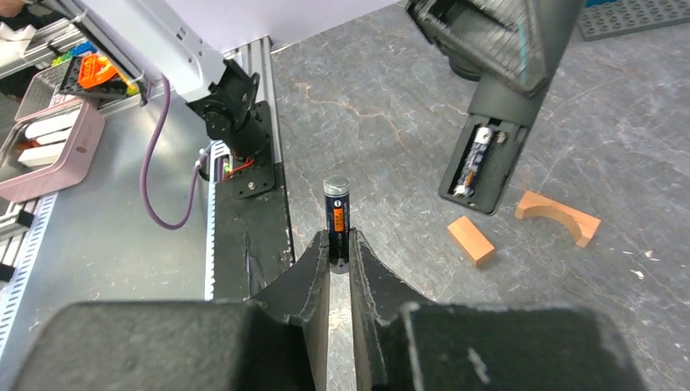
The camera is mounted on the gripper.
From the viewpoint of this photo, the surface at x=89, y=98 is 78.9 centimetres away.
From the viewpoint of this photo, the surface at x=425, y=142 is 49.7 centimetres away.
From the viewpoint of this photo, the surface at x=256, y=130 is 54.5 centimetres away.
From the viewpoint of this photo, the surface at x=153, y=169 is 63.8 centimetres away.
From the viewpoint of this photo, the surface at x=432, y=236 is 42.4 centimetres away.
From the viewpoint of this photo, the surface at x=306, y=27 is 75.3 centimetres away.
